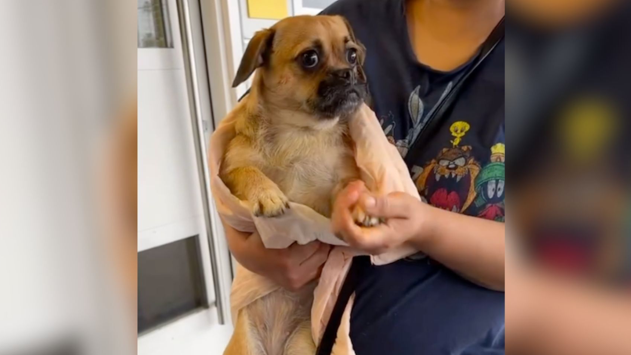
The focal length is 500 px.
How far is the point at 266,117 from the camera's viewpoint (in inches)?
38.7

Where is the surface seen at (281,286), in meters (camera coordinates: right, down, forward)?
(-0.06, 0.20, 0.91)

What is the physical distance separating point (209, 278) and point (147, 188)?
461 mm

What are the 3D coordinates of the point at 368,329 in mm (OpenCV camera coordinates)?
(84, 240, 790)

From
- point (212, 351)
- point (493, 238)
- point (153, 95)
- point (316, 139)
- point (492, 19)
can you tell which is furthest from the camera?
point (212, 351)

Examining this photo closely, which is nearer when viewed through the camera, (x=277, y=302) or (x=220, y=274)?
(x=277, y=302)

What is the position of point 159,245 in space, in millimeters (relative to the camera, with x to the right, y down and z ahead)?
(-540, 236, 1738)

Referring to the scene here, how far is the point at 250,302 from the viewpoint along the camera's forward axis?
0.98 metres

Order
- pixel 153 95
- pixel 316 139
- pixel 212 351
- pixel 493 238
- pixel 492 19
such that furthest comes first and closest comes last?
1. pixel 212 351
2. pixel 153 95
3. pixel 316 139
4. pixel 492 19
5. pixel 493 238

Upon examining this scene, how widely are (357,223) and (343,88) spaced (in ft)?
1.04

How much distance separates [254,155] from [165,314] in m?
1.11

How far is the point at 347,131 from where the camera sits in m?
0.96

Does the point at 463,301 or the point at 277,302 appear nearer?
the point at 463,301

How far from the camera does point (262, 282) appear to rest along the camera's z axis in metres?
0.94

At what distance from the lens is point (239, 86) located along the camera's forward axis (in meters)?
1.56

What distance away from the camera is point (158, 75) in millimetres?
1603

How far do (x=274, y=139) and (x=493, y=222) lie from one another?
446mm

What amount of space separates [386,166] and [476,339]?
0.29 m

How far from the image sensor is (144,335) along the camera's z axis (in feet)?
5.54

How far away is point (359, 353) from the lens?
0.79m

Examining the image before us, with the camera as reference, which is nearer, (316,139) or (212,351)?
(316,139)

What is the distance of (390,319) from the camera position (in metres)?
0.77

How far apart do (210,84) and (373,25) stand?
88 cm
